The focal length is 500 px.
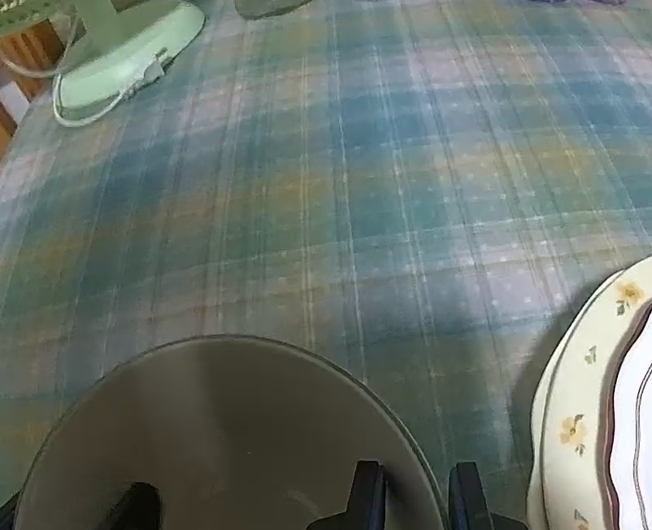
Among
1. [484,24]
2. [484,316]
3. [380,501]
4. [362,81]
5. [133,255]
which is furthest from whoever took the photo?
[484,24]

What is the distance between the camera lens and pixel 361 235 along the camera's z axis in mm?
268

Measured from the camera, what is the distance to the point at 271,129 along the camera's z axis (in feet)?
1.093

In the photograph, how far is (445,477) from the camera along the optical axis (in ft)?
0.623

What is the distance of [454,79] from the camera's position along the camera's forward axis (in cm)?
33.3

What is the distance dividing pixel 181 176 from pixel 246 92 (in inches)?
3.50

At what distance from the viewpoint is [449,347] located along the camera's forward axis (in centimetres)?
22.3

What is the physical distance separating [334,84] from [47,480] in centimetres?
31.0

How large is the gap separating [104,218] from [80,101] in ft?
0.599

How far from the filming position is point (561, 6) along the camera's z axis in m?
0.385

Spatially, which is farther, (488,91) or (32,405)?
(488,91)

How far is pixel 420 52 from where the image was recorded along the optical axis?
14.16 inches

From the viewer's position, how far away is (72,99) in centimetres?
42.5

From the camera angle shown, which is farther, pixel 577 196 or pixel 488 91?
pixel 488 91

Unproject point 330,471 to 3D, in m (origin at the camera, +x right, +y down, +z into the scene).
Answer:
(0.000, 0.058, 0.135)

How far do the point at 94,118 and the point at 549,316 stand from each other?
39.1cm

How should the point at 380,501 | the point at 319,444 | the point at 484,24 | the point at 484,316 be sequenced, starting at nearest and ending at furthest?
the point at 380,501 → the point at 319,444 → the point at 484,316 → the point at 484,24

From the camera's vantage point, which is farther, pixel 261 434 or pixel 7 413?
pixel 7 413

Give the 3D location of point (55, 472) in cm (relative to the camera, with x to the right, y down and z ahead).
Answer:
(-8.4, 5.7, 12.6)

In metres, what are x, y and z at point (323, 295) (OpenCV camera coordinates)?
(-0.001, 0.015, 0.251)

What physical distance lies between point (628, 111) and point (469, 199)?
150 millimetres

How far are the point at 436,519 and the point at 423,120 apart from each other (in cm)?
26.8

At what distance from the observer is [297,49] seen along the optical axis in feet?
1.282
